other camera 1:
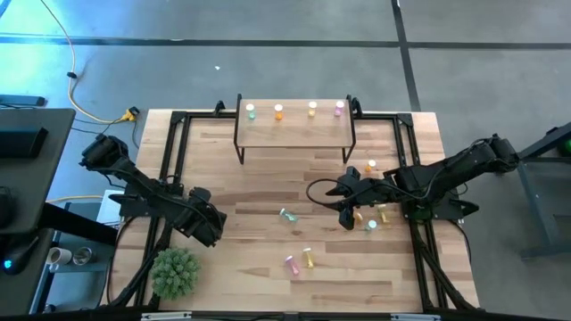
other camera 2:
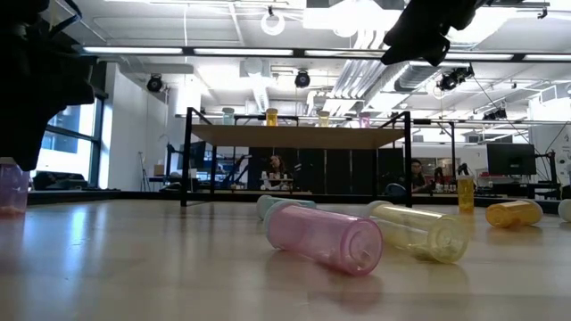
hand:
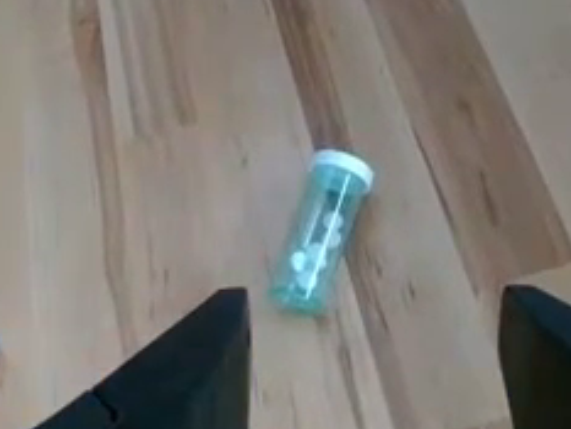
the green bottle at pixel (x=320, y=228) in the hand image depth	319 mm
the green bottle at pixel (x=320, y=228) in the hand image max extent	67 mm
